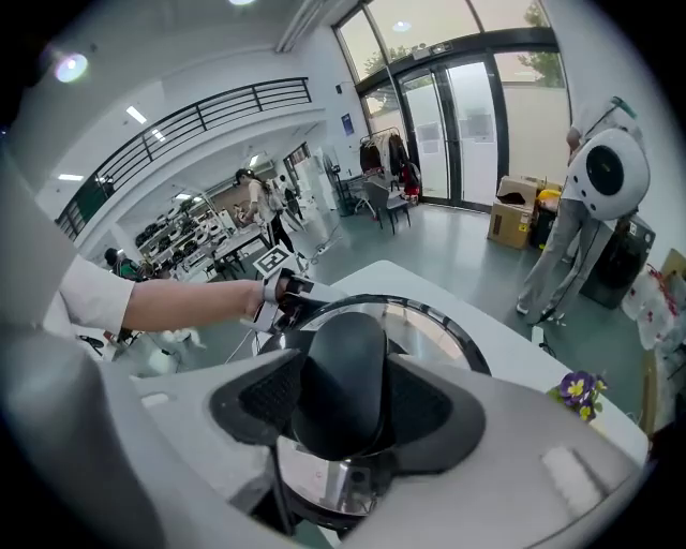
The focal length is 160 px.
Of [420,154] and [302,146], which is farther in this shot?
[302,146]

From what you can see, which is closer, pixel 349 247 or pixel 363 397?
pixel 363 397

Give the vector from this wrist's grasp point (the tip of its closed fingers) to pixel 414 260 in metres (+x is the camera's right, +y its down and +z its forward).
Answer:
(0.894, -0.243, 1.752)

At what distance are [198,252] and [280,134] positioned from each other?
370.4 cm

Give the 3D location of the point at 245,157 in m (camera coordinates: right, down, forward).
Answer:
(-2.730, -3.409, 3.636)

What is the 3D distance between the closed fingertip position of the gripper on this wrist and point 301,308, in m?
0.169

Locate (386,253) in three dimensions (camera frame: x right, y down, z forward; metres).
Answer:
(0.610, -0.298, 2.123)

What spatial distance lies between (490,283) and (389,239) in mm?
1472

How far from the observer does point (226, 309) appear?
25.0 centimetres

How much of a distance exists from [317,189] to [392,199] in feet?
9.557

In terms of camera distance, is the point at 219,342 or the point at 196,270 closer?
the point at 219,342

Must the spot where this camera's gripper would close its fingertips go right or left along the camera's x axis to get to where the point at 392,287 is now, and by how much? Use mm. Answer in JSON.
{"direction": "right", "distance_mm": 186}

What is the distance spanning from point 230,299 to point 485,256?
2.249 metres

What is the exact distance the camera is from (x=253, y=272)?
115.88 inches

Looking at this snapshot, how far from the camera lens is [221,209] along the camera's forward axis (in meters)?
4.049

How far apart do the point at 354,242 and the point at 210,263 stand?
11.770 ft

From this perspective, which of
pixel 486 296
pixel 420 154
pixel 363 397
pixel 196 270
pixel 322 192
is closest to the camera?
pixel 363 397

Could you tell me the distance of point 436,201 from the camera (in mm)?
2792

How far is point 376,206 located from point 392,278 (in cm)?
204.0

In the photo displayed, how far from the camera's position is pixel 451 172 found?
2.216 m

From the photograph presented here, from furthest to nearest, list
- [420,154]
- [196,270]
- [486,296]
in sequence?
1. [196,270]
2. [420,154]
3. [486,296]

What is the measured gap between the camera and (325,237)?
124.63 inches

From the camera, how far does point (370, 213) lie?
3402 mm

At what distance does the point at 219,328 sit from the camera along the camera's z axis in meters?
2.080

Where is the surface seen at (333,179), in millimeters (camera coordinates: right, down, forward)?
(-169, -2250, 3461)

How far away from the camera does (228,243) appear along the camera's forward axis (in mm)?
1991

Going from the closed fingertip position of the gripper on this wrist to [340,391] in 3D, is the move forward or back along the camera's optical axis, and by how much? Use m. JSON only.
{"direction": "back", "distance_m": 0.039}
